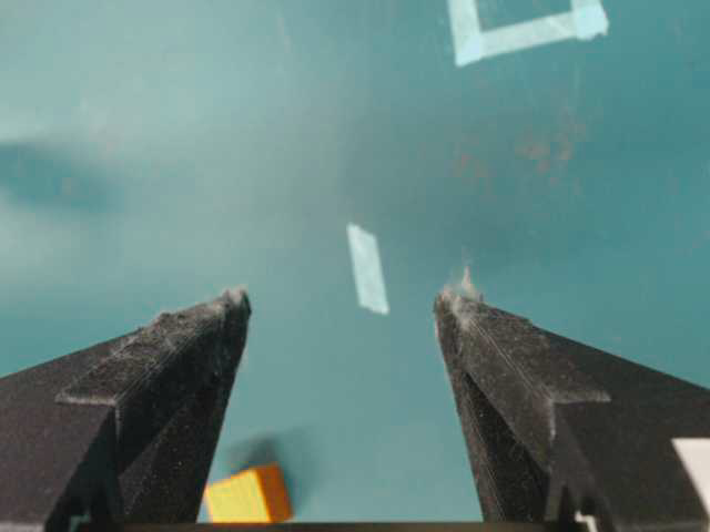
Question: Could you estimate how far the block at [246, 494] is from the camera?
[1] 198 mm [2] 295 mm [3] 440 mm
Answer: 2

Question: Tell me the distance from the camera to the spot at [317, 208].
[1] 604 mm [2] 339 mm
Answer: 2

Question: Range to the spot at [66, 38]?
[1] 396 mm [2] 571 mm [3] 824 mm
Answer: 1

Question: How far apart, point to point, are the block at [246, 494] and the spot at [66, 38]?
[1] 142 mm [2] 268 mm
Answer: 2

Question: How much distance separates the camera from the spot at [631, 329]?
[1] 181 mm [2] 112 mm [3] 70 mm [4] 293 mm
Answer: 4

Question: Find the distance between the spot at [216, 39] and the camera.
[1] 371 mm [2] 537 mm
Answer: 1

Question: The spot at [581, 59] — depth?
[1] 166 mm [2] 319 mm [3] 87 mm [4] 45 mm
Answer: 2

